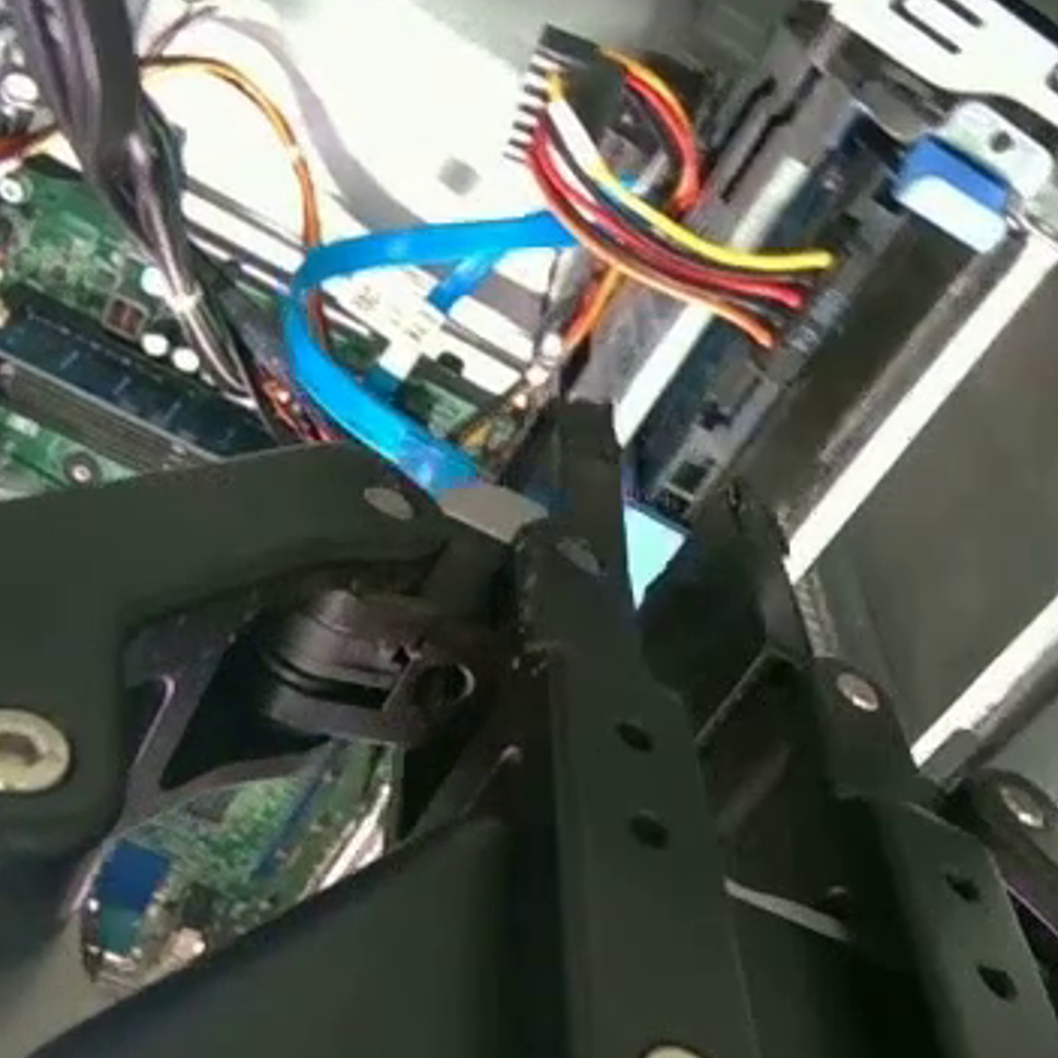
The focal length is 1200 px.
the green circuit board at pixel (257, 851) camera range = 45 cm.
